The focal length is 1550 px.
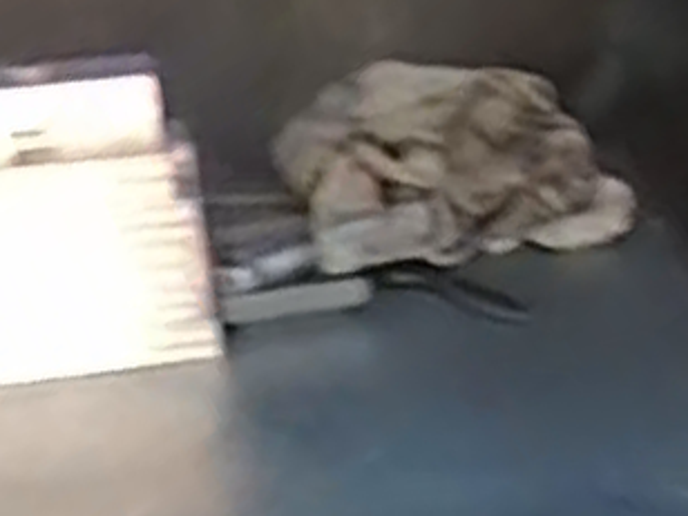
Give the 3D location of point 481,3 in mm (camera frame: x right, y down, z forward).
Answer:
(162, -299, 1841)

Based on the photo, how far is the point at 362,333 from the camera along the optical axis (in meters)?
1.054

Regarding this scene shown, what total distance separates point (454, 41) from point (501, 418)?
3.315ft

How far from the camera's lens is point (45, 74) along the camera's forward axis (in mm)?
1062

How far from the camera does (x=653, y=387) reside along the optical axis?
0.933m

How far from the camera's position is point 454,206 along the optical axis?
1.135 m

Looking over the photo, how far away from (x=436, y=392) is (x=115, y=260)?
0.222 meters

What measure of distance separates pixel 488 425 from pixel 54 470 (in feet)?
0.862

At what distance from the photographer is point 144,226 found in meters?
0.998

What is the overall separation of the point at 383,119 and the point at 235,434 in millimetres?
278

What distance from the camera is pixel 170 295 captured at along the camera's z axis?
1.010m

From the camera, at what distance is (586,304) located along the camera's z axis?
40.49 inches

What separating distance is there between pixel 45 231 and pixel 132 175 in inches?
2.57

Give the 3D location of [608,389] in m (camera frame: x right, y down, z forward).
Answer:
(0.161, 0.080, 0.936)

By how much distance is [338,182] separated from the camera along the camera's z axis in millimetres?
1115

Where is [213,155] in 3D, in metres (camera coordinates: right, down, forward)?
(-0.166, -0.130, 1.984)

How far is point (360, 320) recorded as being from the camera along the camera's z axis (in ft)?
3.537

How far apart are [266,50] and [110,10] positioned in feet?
0.633
